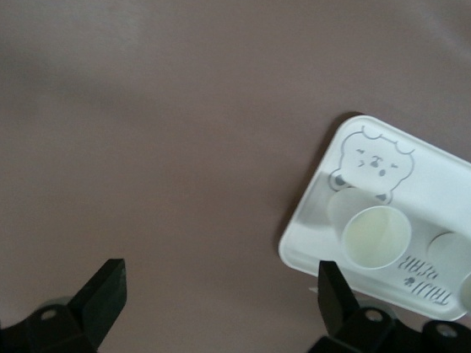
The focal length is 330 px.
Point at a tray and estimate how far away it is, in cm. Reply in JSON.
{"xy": [445, 193], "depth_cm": 43.3}
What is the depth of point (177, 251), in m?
0.43
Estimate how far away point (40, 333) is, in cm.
9.8
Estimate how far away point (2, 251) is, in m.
0.42
